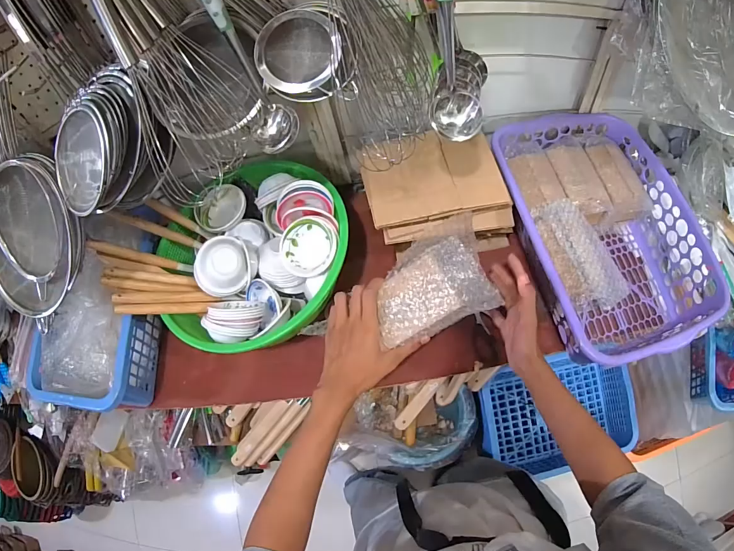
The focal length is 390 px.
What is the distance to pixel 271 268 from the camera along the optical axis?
60.4cm

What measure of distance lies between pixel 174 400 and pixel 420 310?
497 millimetres

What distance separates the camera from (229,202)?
659mm

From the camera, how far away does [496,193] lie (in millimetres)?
560

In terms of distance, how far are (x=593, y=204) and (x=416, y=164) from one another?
315 mm

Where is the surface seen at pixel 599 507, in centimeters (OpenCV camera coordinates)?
(26.8, 27.5, 33.8)

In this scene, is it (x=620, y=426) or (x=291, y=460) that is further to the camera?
(x=620, y=426)

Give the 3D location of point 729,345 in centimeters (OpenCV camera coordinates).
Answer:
(70.7, 13.5, 50.7)

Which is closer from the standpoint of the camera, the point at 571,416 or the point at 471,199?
the point at 571,416

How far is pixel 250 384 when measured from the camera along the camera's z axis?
2.119 ft

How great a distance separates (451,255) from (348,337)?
16.1cm

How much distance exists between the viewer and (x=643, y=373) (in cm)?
92.3

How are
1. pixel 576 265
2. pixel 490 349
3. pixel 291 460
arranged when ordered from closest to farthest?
1. pixel 291 460
2. pixel 576 265
3. pixel 490 349

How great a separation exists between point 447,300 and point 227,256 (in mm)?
324

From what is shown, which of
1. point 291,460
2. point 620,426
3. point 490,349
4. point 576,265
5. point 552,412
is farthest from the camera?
point 620,426

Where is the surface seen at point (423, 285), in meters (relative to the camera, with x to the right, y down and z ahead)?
(0.069, 0.013, 0.475)

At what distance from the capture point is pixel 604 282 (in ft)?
1.674

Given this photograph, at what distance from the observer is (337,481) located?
130.6cm

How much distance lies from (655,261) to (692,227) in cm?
12.5

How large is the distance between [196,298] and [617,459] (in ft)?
2.113

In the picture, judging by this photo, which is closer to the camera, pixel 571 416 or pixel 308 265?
pixel 571 416

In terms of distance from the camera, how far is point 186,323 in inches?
22.53

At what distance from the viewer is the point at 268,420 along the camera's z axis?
3.109 feet
